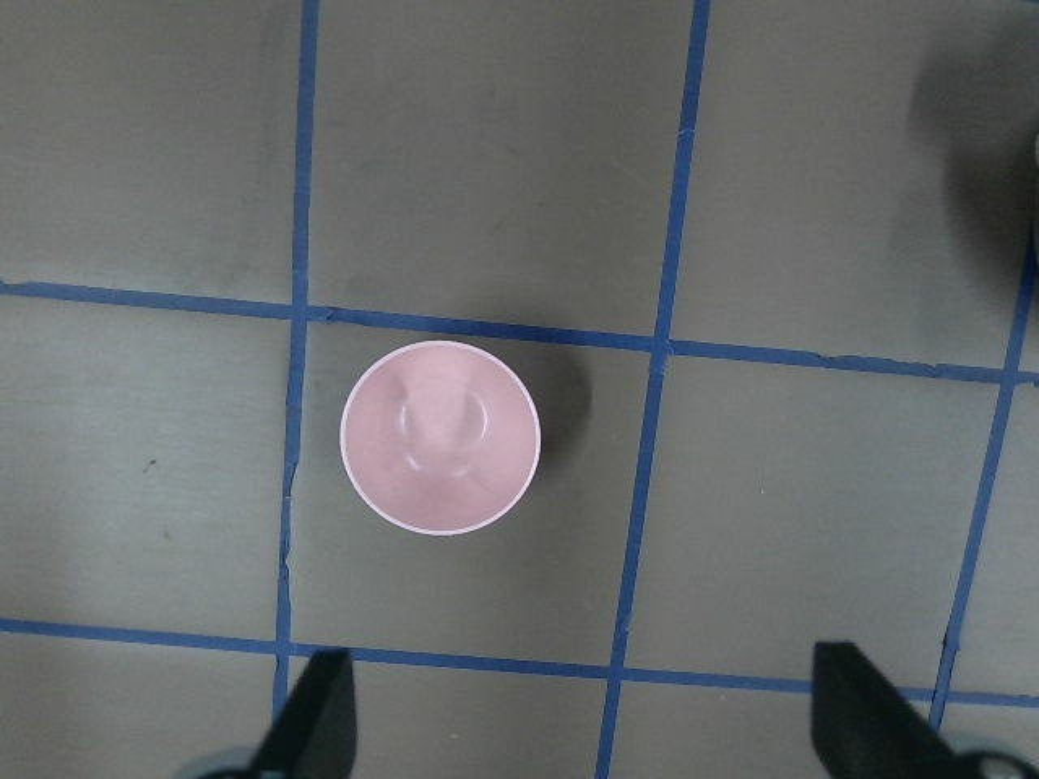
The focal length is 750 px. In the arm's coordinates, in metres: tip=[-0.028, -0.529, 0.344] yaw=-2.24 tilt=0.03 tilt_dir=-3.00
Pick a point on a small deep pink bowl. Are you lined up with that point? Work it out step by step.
Small deep pink bowl: pixel (439, 430)
Where the gripper would land: (534, 425)
Gap right in the image ~ -0.063 m
Gap up in the image ~ -0.011 m
Image right, in the arm's axes = (cos(yaw), sin(yaw)) = (cos(-2.24), sin(-2.24)) = (-0.620, -0.784)
Image up, in the arm's axes = (-sin(yaw), cos(yaw)) = (0.784, -0.620)
Move = gap right * image right + gap up * image up = -0.063 * (-0.620, -0.784) + (-0.011) * (0.784, -0.620) = (0.030, 0.056) m
Goal = tip + move = (-0.028, -0.529) + (0.030, 0.056) = (0.002, -0.473) m
Length of the move = sqrt(0.030**2 + 0.056**2) = 0.064 m
Lined up (within 0.02 m)? 0.064 >= 0.02, so no
